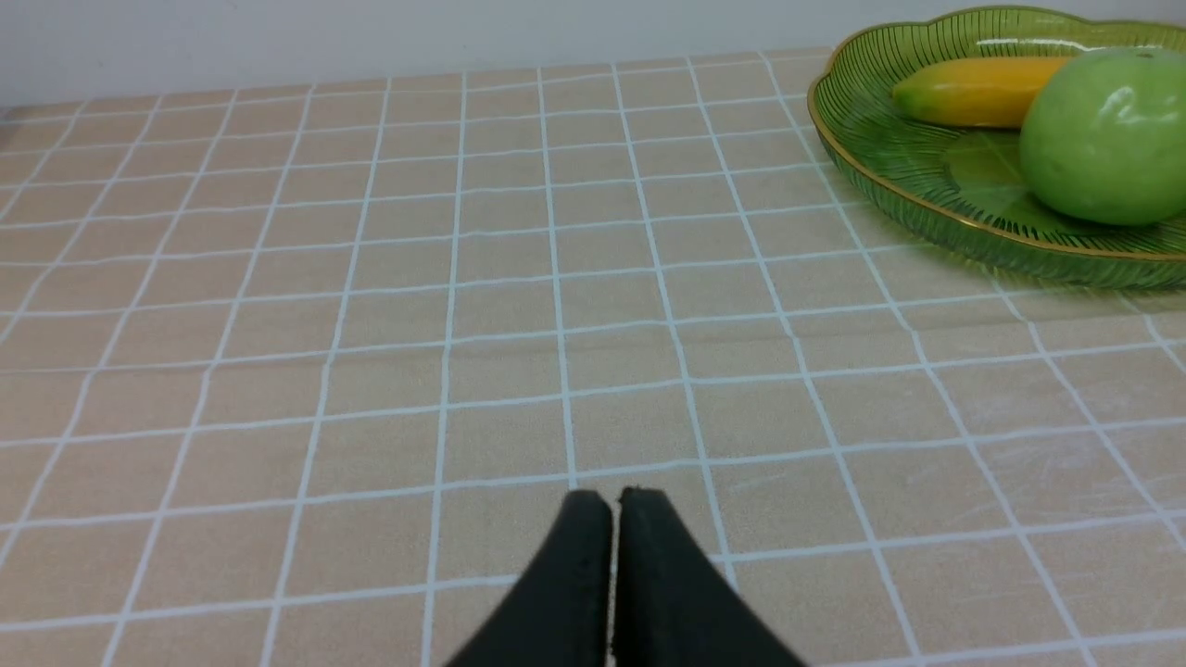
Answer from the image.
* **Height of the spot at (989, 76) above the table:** 0.033m.
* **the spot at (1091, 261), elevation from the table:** 0.029m.
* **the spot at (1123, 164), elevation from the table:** 0.045m.
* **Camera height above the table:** 0.225m.
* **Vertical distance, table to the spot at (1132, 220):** 0.016m.
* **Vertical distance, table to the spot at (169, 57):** 0.021m.
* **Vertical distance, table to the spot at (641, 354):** 0.000m.
